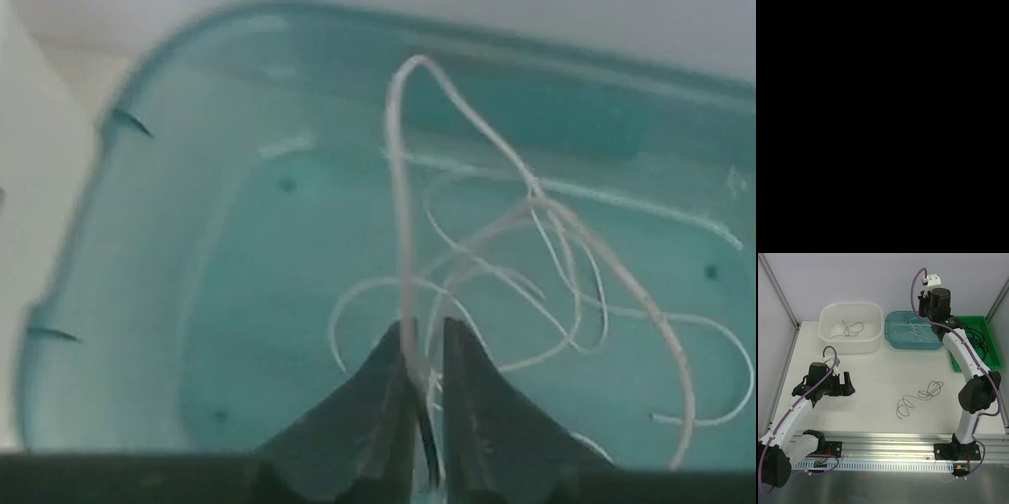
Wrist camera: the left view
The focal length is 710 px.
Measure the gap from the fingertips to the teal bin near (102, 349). 21.5 centimetres in a straight line.
